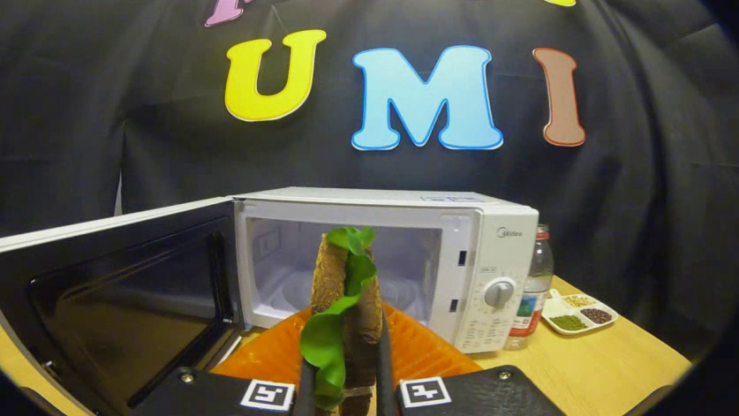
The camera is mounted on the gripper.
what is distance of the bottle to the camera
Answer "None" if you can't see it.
about 32.7 centimetres
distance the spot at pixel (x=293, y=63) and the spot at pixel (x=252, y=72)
about 12.5 centimetres
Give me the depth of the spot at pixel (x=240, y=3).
about 69.1 centimetres
